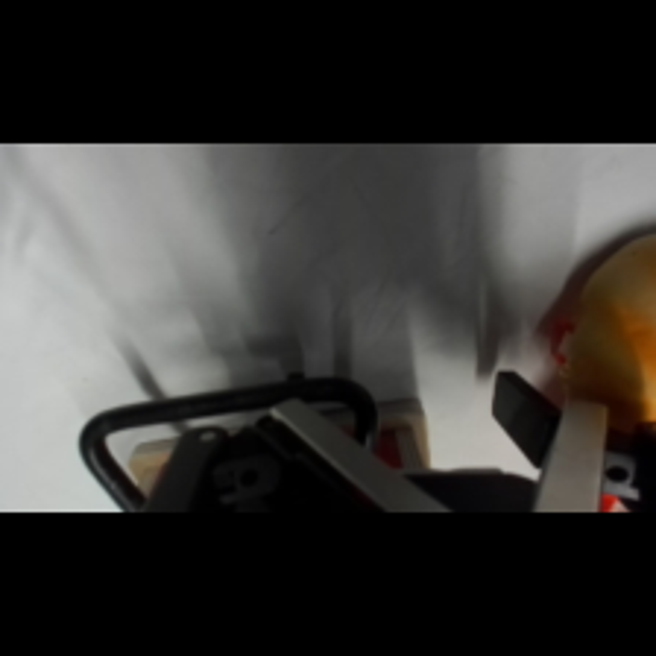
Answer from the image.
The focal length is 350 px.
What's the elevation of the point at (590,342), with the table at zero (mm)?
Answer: 28
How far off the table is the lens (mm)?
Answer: 138
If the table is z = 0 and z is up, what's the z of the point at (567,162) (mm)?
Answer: 0
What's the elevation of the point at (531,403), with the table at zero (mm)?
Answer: 47
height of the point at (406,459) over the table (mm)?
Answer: 28
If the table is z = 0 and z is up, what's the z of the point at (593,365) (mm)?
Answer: 35
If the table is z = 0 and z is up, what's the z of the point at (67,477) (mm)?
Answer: 0
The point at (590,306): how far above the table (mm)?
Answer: 18
